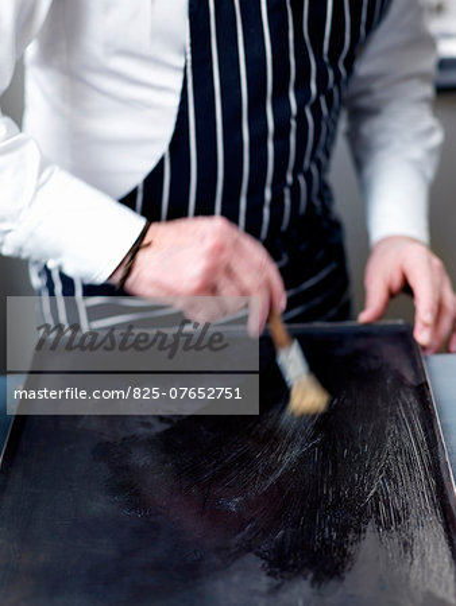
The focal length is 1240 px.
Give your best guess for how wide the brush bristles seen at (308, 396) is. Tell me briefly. In reality, the brush bristles seen at (308, 396) is 1.3 inches wide.
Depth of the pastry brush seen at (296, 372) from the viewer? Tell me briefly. The depth of the pastry brush seen at (296, 372) is 42.1 inches.
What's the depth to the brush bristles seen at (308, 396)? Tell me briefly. Along the camera's viewing axis, the brush bristles seen at (308, 396) is 41.2 inches out.
